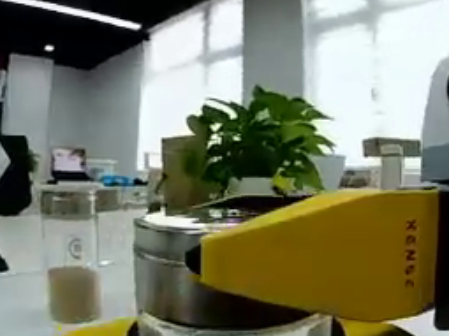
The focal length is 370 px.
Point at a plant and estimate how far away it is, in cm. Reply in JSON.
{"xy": [268, 136], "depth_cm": 90.4}
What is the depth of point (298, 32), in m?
2.808
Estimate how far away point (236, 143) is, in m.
0.935
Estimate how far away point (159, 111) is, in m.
4.133
